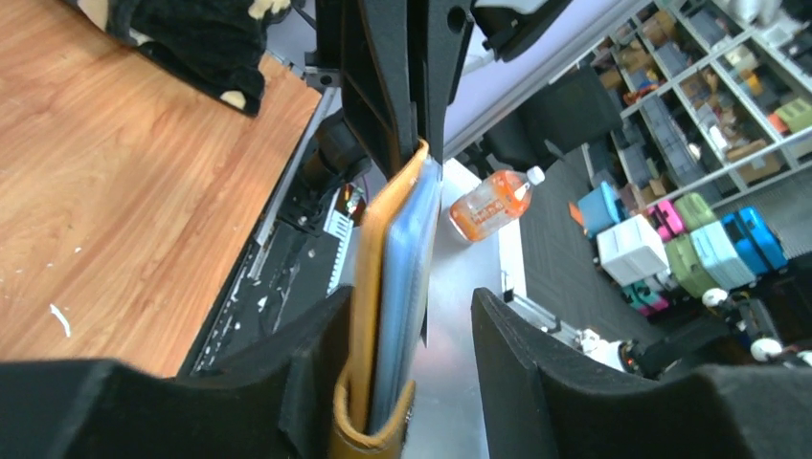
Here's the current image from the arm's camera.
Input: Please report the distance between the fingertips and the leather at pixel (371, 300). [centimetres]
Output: 5.6 cm.
